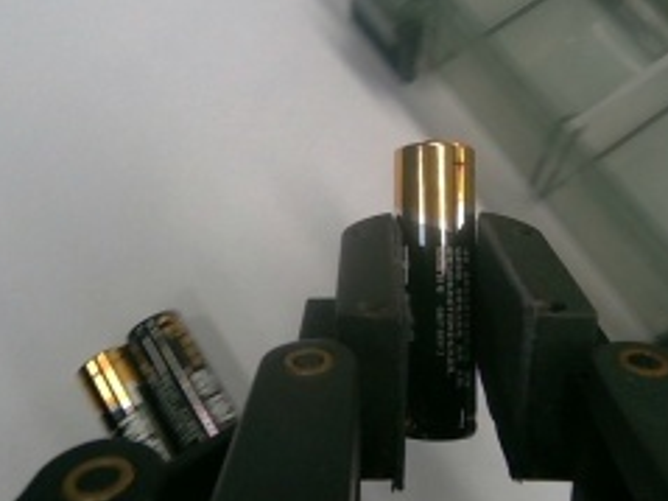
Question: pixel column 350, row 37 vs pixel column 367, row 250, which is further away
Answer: Pixel column 350, row 37

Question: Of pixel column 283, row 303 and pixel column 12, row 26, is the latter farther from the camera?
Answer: Yes

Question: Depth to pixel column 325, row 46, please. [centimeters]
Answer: ~18 cm

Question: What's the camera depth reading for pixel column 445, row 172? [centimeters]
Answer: ~10 cm

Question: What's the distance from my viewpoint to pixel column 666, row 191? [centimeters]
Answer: ~15 cm

